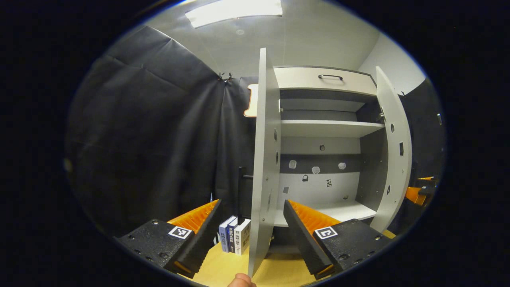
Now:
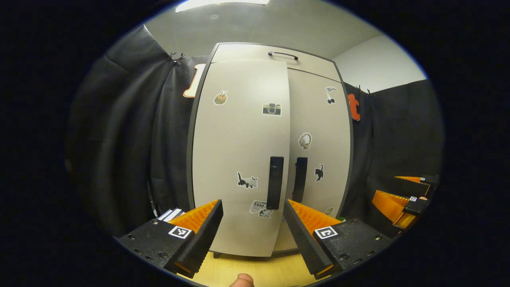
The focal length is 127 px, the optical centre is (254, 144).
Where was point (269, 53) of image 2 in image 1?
[319, 76]
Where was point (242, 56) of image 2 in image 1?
[298, 81]
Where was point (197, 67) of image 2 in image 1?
[250, 87]
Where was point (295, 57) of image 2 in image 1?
[340, 77]
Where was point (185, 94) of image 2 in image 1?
[245, 114]
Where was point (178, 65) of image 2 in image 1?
[230, 85]
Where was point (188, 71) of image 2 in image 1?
[242, 91]
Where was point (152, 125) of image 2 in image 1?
[216, 142]
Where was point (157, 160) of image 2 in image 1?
[223, 173]
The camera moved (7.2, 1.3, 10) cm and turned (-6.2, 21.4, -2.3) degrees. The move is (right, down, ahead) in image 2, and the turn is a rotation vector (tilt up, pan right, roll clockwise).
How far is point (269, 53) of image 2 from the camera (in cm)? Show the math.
Match in image 1: (319, 76)
Lens distortion: too large to triangulate
Estimated depth ≈ 34.5 cm
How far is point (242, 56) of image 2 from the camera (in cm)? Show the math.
Match in image 1: (298, 81)
Lens distortion: too large to triangulate
Estimated depth ≈ 34.6 cm
